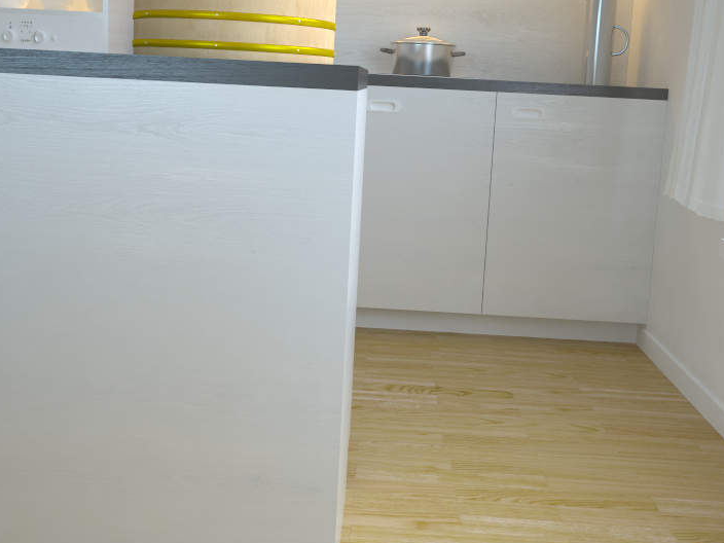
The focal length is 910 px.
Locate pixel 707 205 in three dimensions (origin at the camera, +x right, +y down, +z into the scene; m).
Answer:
(0.90, -0.17, 2.38)

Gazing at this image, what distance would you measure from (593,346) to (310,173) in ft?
7.15

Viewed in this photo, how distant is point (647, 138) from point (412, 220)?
880 millimetres

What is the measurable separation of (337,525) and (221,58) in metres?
0.86

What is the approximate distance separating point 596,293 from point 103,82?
7.55 feet

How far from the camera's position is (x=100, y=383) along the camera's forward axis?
155cm

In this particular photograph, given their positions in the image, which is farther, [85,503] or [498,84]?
[498,84]

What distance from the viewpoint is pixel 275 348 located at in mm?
1528

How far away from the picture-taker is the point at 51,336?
1536 mm

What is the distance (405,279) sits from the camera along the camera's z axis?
11.0 ft

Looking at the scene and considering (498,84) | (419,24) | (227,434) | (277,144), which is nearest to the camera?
(277,144)

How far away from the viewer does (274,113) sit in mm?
1447

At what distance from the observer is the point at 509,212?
3274 mm

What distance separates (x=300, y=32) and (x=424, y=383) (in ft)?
5.10

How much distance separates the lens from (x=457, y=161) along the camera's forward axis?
3242 mm

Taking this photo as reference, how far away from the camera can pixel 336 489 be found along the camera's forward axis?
1574mm

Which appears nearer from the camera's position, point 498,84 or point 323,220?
point 323,220

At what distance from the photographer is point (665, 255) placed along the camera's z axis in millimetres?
3141

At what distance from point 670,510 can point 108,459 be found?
49.7 inches

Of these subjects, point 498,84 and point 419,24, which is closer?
point 498,84

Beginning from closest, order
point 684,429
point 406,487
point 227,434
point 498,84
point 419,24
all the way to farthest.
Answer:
point 227,434 → point 406,487 → point 684,429 → point 498,84 → point 419,24

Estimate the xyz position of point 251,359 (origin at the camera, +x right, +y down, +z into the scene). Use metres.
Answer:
(-0.18, 0.15, 1.53)

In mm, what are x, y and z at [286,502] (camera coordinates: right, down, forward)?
(-129, 390, 1584)
